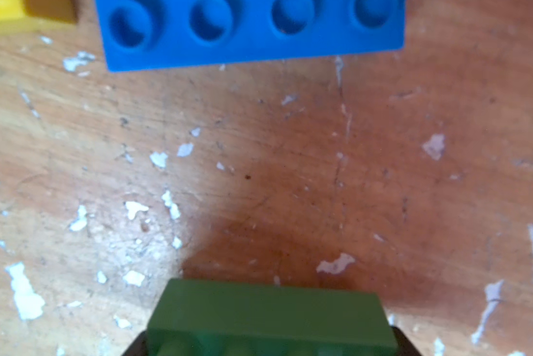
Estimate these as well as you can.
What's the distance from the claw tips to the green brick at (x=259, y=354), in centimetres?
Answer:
1.8cm
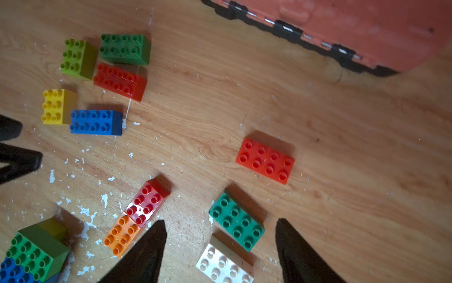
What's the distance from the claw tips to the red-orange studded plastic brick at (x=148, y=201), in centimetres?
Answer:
15.1cm
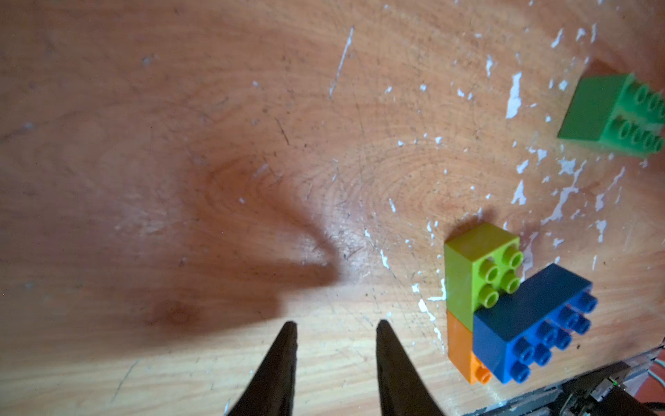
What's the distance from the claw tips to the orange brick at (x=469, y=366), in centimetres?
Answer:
10.9cm
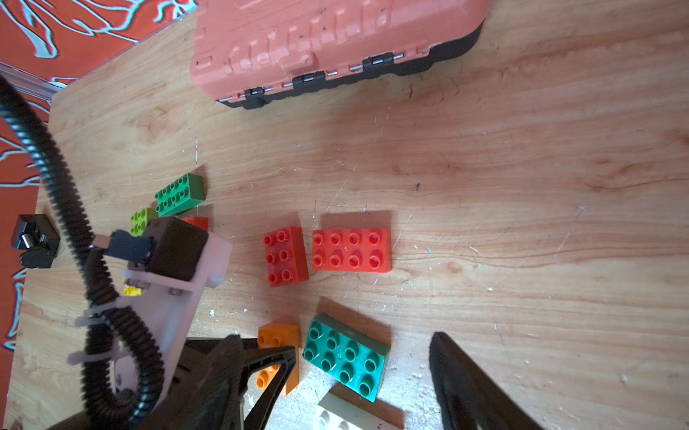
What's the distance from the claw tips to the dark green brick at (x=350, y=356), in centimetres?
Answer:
10.1cm
